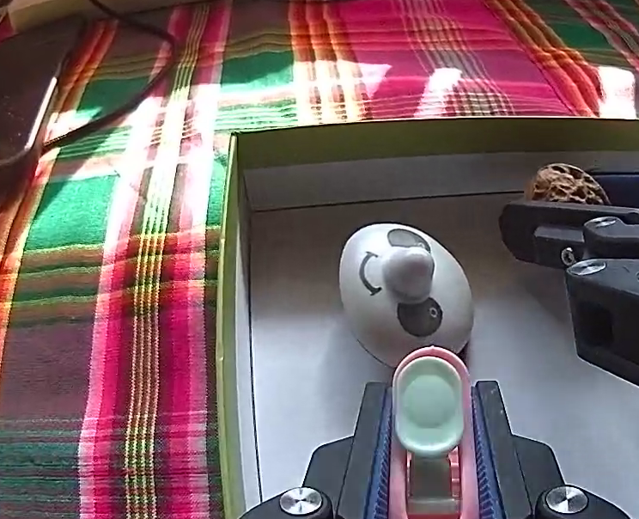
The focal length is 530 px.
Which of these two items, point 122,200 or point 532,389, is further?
point 122,200

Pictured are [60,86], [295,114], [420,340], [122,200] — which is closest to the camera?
[420,340]

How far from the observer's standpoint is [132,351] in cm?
15.5

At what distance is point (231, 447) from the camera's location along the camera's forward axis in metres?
0.104

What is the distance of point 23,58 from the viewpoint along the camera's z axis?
10.21 inches

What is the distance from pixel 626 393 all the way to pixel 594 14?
11.25 inches

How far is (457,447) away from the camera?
10.0cm

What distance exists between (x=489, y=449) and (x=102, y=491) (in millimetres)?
103

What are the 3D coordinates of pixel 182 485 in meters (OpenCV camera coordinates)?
(-0.038, 0.058, 0.128)

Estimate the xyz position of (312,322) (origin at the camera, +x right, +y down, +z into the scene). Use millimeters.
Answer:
(-2, 18, 155)

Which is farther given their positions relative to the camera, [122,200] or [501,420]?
[122,200]

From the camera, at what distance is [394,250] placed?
0.140 metres

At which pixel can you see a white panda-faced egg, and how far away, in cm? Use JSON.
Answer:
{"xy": [404, 294], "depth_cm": 13.5}

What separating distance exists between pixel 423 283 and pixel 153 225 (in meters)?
0.102

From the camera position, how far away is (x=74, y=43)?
26.9cm

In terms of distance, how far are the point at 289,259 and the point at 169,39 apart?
7.11 inches

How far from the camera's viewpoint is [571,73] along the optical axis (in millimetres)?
239

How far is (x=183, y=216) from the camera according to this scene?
0.187m
